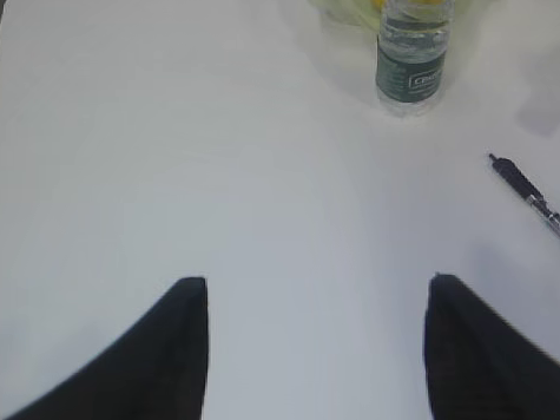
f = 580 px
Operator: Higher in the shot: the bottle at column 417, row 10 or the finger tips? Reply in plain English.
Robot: In the shot, the bottle at column 417, row 10 appears higher than the finger tips.
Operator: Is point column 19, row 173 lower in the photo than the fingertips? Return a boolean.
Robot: False.
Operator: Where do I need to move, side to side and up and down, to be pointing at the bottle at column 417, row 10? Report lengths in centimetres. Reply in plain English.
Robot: Translate 8.3 cm to the right and 2.3 cm up.
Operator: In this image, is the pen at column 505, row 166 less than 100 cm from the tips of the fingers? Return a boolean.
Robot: True
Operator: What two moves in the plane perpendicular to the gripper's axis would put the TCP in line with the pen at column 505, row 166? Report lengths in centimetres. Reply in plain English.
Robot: To center the pen at column 505, row 166 on the tool axis, the gripper moves 17.1 cm to the right and 11.2 cm down.
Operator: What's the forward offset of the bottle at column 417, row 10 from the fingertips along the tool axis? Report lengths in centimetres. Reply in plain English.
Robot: Roughly 36.2 cm.
